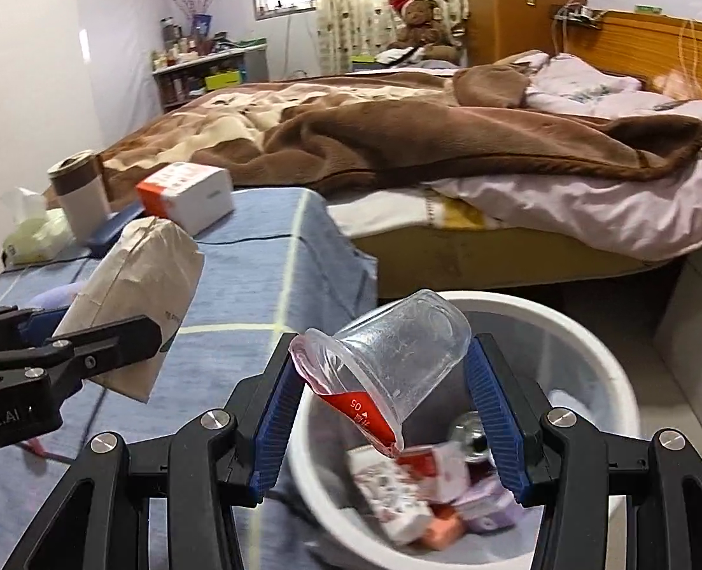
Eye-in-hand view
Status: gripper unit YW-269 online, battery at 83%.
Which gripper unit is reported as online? Unit YW-269.
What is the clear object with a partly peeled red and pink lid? It is an empty-looking clear plastic cup.
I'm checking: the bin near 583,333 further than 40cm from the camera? No.
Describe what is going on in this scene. In a bedroom, a gripper is holding a piece of packaging above a round white container with small boxes and other items inside. Another gripper on the left holds a tan paper item over a surface covered in blue cloth. Behind them is an unmade bed with a brown blanket, and a teddy bear sits near the curtain.
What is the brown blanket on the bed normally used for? It is normally used to keep someone warm while they sleep or rest.
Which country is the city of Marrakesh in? Marrakesh is in Morocco.
